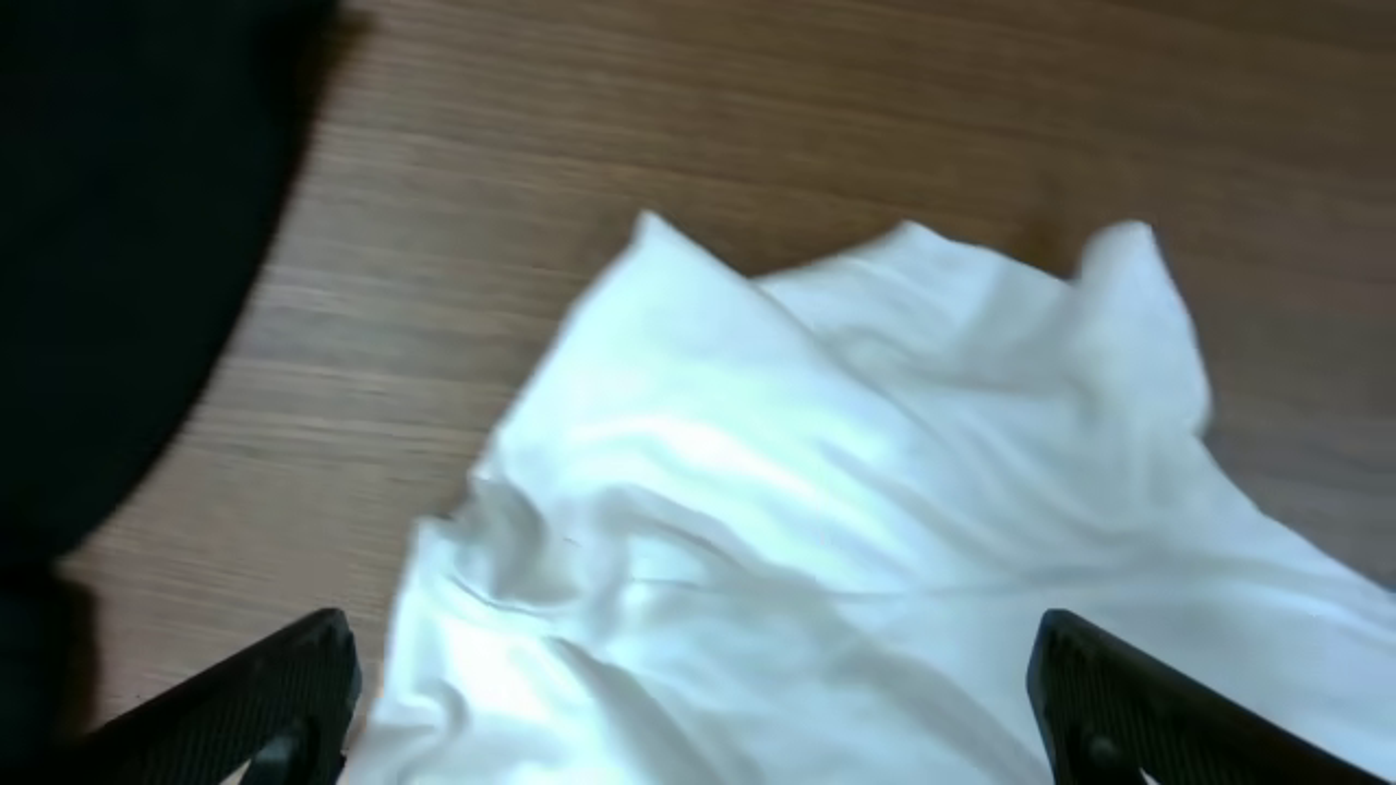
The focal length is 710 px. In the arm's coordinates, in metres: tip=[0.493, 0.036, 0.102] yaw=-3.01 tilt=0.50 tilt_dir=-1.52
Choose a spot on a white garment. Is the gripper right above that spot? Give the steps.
White garment: at (856, 456)
Spot straight below the gripper: (678, 526)
Offset right in the picture: about 0.050 m
Offset up in the picture: about 0.021 m
Picture right, in the arm's axes = (cos(yaw), sin(yaw)) = (cos(-3.01), sin(-3.01)) = (-0.991, -0.131)
Picture up, in the arm's axes = (-sin(yaw), cos(yaw)) = (0.131, -0.991)
Move = offset right * picture right + offset up * picture up = 0.050 * (-0.991, -0.131) + 0.021 * (0.131, -0.991) = (-0.047, -0.027) m
Goal = tip + move = (0.493, 0.036) + (-0.047, -0.027) = (0.446, 0.009) m
Distance to move = sqrt((-0.047)^2 + (-0.027)^2) = 0.054 m
Lined up (within 0.02 m)? 0.054 >= 0.02, so no
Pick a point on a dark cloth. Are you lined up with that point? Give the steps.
Dark cloth: at (153, 86)
Spot straight below the gripper: (678, 526)
Offset right in the picture: about -0.143 m
Offset up in the picture: about 0.119 m
Picture right, in the arm's axes = (cos(yaw), sin(yaw)) = (cos(-3.01), sin(-3.01)) = (-0.991, -0.131)
Picture up, in the arm's axes = (-sin(yaw), cos(yaw)) = (0.131, -0.991)
Move = offset right * picture right + offset up * picture up = -0.143 * (-0.991, -0.131) + 0.119 * (0.131, -0.991) = (0.157, -0.099) m
Goal = tip + move = (0.493, 0.036) + (0.157, -0.099) = (0.650, -0.063) m
Distance to move = sqrt(0.157^2 + (-0.099)^2) = 0.186 m
Lined up (within 0.02 m)? 0.186 >= 0.02, so no
